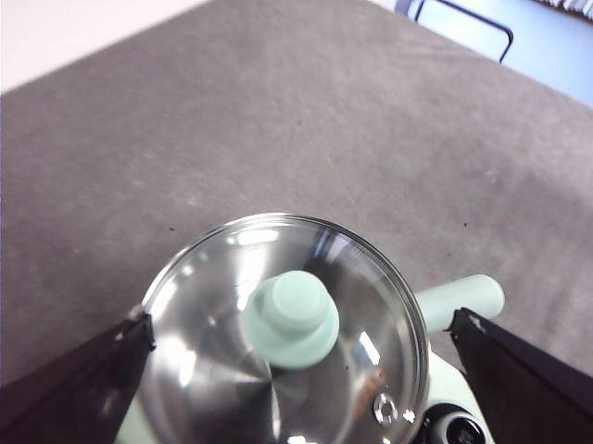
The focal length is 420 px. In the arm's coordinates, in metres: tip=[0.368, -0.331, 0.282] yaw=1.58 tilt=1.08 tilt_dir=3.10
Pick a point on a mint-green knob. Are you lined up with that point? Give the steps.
Mint-green knob: at (289, 316)
Spot straight below the gripper: (288, 424)
Offset right in the picture ≈ -0.002 m
Offset up in the picture ≈ 0.036 m
Picture right, in the arm's axes = (cos(yaw), sin(yaw)) = (cos(1.58), sin(1.58)) = (-0.009, 1.000)
Picture up, in the arm's axes = (-sin(yaw), cos(yaw)) = (-1.000, -0.009)
Move = offset right · picture right + offset up · picture up = -0.002 · (-0.009, 1.000) + 0.036 · (-1.000, -0.009) = (-0.036, -0.002) m
Goal = tip + move = (0.368, -0.331) + (-0.036, -0.002) = (0.332, -0.333) m
Length of the move = √((-0.036)² + (-0.002)²) = 0.036 m
Lined up (within 0.02 m)? 0.036 ≥ 0.02, so no
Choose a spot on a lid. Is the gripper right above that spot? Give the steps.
Lid: at (232, 301)
Spot straight below the gripper: (288, 424)
Offset right in the picture ≈ -0.031 m
Offset up in the picture ≈ 0.059 m
Picture right, in the arm's axes = (cos(yaw), sin(yaw)) = (cos(1.58), sin(1.58)) = (-0.009, 1.000)
Picture up, in the arm's axes = (-sin(yaw), cos(yaw)) = (-1.000, -0.009)
Move = offset right · picture right + offset up · picture up = -0.031 · (-0.009, 1.000) + 0.059 · (-1.000, -0.009) = (-0.059, -0.032) m
Goal = tip + move = (0.368, -0.331) + (-0.059, -0.032) = (0.309, -0.363) m
Length of the move = √((-0.059)² + (-0.032)²) = 0.067 m
Lined up (within 0.02 m)? 0.067 ≥ 0.02, so no
